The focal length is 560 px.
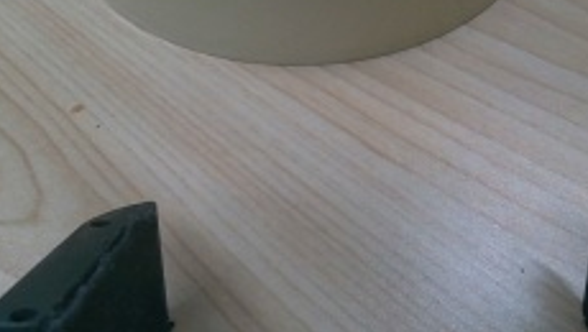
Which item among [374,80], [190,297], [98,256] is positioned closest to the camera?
[98,256]

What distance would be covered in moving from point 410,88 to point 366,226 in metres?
0.037

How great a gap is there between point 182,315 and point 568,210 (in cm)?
7.8

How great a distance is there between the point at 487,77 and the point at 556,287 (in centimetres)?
5.1

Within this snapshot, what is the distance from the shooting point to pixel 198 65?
13.4cm

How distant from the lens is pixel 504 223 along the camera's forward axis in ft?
0.354

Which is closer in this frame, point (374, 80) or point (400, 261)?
point (400, 261)

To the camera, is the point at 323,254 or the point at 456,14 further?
the point at 456,14

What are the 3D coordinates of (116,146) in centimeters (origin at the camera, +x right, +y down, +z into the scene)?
(-3.8, -0.4, 12.2)

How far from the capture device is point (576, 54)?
5.11 inches

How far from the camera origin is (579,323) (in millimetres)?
97

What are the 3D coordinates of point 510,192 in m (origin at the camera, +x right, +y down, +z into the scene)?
(0.045, 0.006, 0.112)

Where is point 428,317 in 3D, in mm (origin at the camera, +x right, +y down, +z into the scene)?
(25, 28, 99)

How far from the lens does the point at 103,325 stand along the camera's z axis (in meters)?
0.068

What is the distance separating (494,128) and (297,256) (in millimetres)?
52

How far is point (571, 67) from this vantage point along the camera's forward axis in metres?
0.128

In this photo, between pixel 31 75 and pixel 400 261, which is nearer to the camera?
pixel 400 261

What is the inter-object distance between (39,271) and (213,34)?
0.076 m

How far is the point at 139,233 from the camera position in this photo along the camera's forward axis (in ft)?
0.262

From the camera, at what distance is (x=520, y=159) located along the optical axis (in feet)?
0.379

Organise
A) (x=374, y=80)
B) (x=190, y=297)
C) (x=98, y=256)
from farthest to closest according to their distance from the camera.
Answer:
(x=374, y=80)
(x=190, y=297)
(x=98, y=256)

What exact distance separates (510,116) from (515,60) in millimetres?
17

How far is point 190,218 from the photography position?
0.369ft
